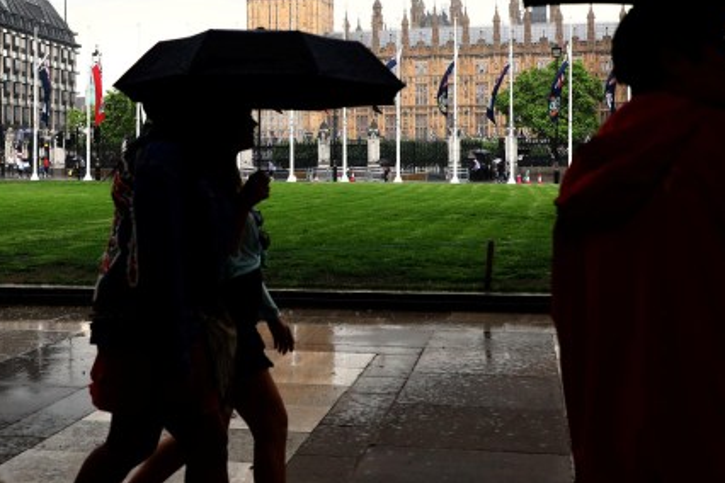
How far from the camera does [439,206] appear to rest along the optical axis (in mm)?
31011

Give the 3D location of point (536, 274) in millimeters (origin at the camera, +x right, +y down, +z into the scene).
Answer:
(1977, 374, 13813)

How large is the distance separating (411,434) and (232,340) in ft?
9.43

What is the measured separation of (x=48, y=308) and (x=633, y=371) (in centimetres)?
995

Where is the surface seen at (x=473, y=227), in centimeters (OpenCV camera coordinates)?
(205, -28, 2234)

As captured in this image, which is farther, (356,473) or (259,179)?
(356,473)

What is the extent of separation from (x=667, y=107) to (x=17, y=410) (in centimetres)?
544

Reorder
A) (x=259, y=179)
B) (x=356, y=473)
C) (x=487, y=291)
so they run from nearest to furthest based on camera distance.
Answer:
(x=259, y=179), (x=356, y=473), (x=487, y=291)

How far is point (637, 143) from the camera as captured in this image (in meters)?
2.21

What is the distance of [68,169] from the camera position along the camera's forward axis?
2829 inches

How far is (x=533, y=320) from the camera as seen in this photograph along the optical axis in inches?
430

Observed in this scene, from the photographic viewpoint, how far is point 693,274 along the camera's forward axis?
7.21ft

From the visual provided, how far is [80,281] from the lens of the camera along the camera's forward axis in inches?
507

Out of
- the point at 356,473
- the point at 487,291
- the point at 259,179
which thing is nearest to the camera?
the point at 259,179

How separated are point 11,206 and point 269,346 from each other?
2267 centimetres

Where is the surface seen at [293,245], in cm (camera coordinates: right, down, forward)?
(-103, 6, 1758)

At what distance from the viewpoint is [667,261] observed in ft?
7.23

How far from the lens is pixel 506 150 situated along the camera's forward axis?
74.5 m

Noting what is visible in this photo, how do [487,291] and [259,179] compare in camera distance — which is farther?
[487,291]

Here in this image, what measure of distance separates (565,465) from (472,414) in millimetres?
1150

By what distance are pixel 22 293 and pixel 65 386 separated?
4.53 meters

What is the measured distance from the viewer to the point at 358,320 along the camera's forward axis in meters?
10.8
